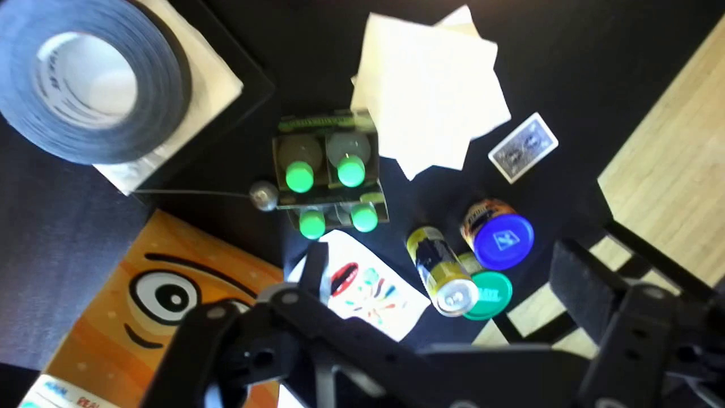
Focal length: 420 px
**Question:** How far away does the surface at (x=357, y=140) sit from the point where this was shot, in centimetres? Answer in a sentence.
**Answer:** Its depth is about 44.1 centimetres.

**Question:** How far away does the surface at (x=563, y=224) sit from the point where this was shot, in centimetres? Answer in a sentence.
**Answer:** Its depth is about 66.5 centimetres.

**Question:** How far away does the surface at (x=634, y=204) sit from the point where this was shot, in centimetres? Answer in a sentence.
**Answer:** Its depth is about 164.0 centimetres.

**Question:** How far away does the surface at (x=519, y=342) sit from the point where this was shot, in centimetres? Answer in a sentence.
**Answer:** Its depth is about 101.8 centimetres.

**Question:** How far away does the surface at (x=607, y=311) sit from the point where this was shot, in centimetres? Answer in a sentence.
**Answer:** Its depth is about 12.6 centimetres.

